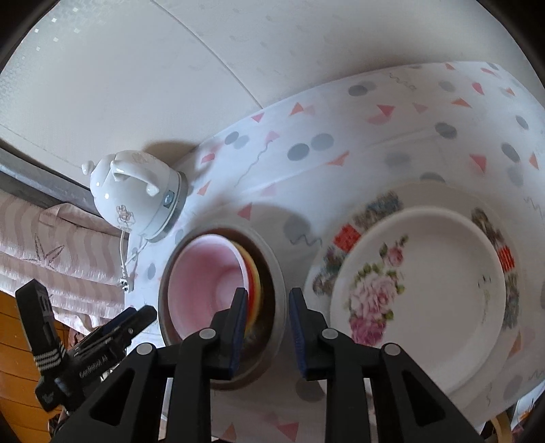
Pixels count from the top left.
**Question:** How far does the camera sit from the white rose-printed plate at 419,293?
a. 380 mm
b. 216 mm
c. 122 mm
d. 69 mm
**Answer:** c

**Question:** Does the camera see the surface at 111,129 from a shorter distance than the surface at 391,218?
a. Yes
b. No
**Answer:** b

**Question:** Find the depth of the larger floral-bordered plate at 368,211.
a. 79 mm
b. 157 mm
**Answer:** b

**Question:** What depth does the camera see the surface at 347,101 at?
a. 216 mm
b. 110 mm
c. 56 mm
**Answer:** a

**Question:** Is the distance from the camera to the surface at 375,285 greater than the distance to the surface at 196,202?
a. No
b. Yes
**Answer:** a

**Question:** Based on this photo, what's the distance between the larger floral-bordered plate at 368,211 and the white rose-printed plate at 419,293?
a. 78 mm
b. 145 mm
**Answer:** a

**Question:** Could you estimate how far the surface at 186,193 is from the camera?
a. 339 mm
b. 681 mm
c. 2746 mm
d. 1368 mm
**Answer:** a

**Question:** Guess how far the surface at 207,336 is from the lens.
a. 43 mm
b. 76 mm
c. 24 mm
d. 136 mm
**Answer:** b

